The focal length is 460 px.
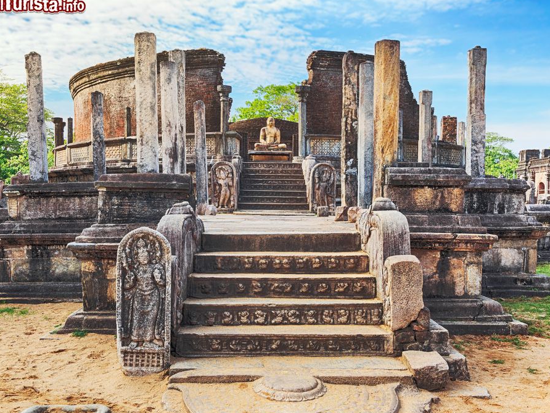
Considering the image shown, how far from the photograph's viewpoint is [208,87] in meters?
23.2

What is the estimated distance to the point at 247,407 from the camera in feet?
10.4

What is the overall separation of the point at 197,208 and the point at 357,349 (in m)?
7.72

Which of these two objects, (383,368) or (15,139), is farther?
(15,139)

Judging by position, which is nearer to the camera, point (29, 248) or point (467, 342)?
point (467, 342)

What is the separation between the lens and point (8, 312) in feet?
20.9

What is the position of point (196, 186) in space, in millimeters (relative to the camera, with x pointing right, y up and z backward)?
(-1974, 494, -11466)

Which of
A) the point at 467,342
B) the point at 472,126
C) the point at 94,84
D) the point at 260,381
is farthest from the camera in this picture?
the point at 94,84

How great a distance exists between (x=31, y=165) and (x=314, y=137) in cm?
1254

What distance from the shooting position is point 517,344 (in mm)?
4902

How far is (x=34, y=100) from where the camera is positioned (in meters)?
7.69

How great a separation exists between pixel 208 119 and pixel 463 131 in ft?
39.2

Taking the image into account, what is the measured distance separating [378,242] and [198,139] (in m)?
8.51

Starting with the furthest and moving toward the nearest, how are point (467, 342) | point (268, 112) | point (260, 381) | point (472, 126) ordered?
point (268, 112) → point (472, 126) → point (467, 342) → point (260, 381)

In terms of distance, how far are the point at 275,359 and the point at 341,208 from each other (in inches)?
171

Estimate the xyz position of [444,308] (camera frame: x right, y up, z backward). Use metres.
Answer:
(1.91, -1.15, -5.19)

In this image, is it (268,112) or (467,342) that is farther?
(268,112)

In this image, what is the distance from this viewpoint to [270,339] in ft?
13.2

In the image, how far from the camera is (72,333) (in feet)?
16.8

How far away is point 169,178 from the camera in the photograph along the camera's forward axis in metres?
5.46

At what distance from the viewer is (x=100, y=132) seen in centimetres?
1090

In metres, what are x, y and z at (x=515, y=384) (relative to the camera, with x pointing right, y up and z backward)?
(1.99, -1.47, -3.79)

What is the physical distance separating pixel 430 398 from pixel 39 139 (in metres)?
7.18
